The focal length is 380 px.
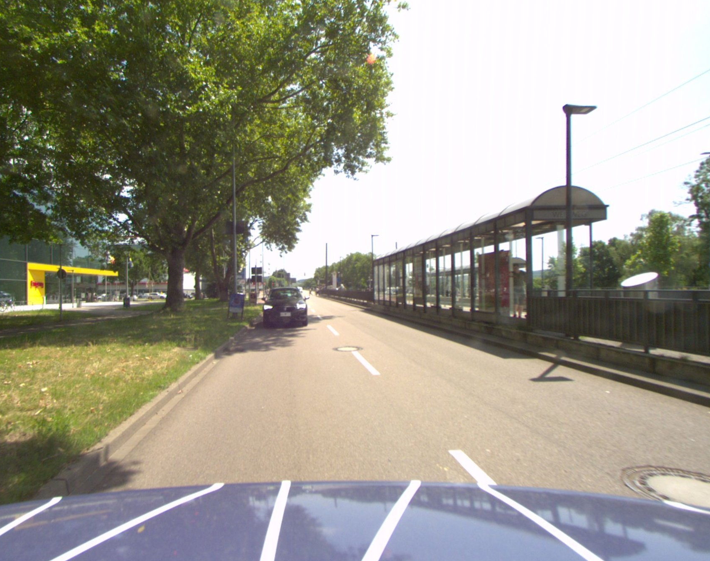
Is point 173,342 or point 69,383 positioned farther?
point 173,342

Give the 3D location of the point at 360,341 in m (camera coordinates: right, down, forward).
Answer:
(0.04, 1.81, 11.49)

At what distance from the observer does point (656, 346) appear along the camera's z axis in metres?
6.49

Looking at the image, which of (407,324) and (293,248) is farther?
(293,248)

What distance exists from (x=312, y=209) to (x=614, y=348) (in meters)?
35.3

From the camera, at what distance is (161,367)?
683 centimetres

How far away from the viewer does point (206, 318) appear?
17.4m

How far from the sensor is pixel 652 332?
6542mm

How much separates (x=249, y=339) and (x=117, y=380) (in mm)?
6581

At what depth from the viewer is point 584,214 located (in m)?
9.78

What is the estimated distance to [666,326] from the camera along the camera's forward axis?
627cm

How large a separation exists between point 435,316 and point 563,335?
7036 millimetres

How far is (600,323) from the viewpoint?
750 cm

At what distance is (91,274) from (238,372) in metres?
61.8

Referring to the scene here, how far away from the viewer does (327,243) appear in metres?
64.0

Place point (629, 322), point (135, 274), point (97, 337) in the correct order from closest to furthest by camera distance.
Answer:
point (629, 322) < point (97, 337) < point (135, 274)

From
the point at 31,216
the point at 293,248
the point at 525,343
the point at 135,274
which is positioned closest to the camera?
the point at 525,343

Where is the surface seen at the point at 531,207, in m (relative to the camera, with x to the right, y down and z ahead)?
(3.90, -1.65, 9.74)

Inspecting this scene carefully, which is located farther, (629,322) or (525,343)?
(525,343)

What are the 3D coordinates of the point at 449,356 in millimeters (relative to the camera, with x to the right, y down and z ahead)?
(1952, 1680, 8821)

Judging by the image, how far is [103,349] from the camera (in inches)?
326

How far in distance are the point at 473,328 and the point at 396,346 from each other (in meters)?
2.62

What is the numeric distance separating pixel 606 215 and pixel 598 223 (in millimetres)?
228
